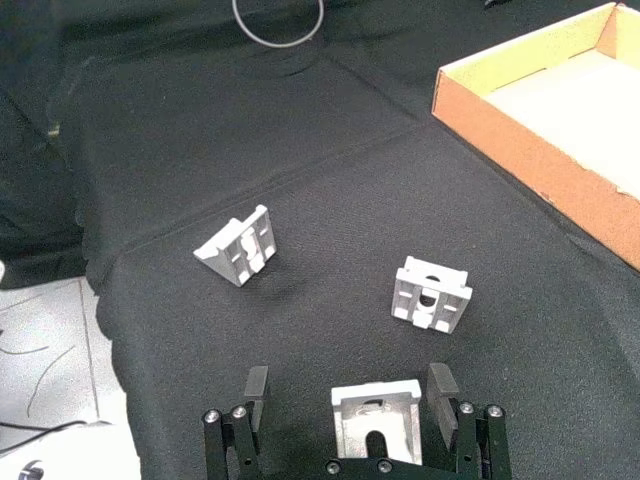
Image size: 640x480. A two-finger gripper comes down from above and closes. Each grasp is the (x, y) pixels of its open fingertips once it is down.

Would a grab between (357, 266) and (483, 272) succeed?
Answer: No

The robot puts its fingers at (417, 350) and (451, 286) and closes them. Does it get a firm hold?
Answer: Yes

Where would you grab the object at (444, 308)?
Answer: [[353, 333], [492, 296]]

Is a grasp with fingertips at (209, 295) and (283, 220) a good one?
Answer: Yes

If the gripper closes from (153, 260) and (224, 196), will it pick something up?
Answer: No

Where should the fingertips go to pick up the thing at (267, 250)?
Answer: [[179, 292], [306, 222]]

